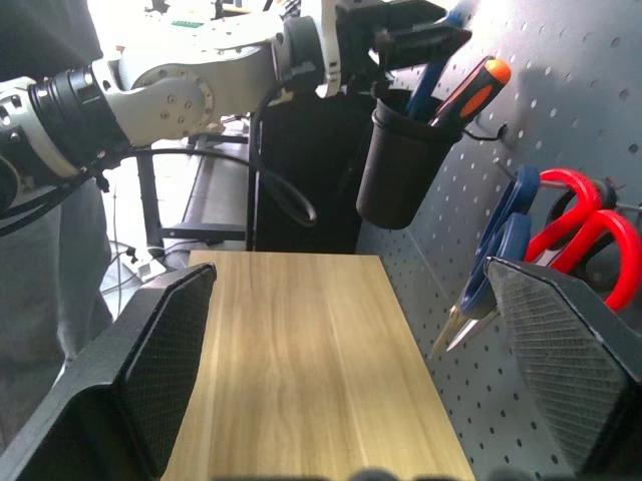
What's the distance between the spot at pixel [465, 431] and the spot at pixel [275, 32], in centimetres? 37.5 cm
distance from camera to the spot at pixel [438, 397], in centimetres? 40.9 cm
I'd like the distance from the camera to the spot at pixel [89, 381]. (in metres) 0.060 m
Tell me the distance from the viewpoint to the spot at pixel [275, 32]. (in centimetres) 25.5 cm
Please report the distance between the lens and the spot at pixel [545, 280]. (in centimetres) 8.1 cm
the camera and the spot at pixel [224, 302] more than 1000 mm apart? No
